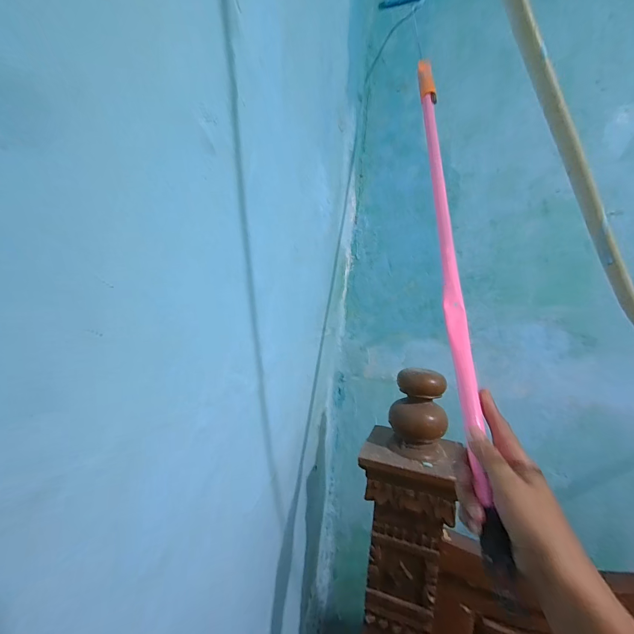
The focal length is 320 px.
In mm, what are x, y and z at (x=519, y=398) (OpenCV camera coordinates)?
(558, 224, 879)

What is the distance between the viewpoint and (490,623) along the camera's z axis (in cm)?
54.6

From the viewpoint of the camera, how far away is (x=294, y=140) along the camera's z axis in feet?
1.155

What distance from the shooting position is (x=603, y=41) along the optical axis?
0.792 meters

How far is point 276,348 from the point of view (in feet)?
1.145

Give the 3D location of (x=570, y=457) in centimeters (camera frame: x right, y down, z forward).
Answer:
(68.5, 37.9, 85.9)

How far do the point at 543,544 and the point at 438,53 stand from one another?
1.178m

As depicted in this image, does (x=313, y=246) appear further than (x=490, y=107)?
No

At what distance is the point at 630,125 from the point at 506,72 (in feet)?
1.098

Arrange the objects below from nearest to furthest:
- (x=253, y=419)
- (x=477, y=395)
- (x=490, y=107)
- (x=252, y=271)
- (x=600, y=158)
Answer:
1. (x=252, y=271)
2. (x=253, y=419)
3. (x=477, y=395)
4. (x=600, y=158)
5. (x=490, y=107)

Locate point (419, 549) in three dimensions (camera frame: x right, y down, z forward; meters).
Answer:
(0.170, 0.384, 0.526)

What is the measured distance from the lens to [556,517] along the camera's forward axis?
0.262 m

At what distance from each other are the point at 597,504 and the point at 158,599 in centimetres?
111.3

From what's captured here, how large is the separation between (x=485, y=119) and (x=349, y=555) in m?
1.355

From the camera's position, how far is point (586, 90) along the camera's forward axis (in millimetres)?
811

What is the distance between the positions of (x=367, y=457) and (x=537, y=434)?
62.8cm

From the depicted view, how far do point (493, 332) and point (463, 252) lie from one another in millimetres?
244

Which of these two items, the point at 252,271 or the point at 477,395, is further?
the point at 477,395

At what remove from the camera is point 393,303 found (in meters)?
0.949

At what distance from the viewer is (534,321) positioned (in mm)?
877

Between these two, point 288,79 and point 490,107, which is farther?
point 490,107

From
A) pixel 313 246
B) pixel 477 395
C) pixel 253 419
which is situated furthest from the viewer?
pixel 313 246

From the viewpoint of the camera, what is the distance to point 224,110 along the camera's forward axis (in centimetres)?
20.0
